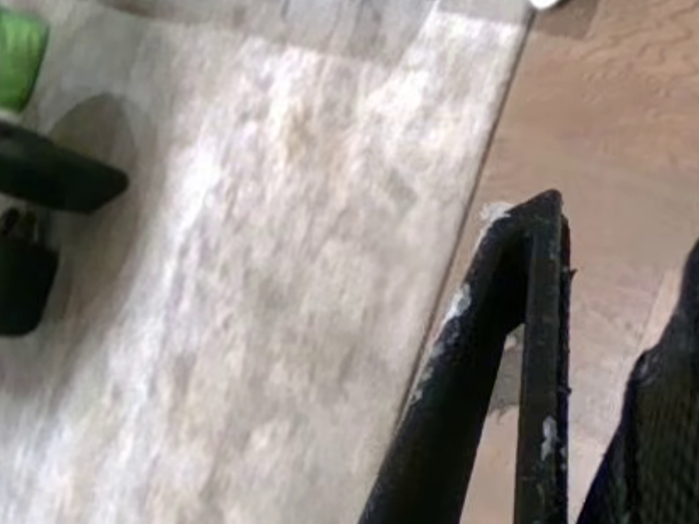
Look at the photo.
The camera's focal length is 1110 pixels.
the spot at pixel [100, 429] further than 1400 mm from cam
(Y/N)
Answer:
Y
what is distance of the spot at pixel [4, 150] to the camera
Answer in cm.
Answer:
About 271.2 cm from the camera.
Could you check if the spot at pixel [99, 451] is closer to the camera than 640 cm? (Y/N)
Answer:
Y
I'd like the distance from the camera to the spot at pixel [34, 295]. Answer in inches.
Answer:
It's roughly 117.2 in from the lens.
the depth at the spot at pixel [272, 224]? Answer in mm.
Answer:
The camera is 2293 mm from the spot at pixel [272, 224].
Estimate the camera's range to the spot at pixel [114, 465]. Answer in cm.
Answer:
The depth is 256.7 cm.
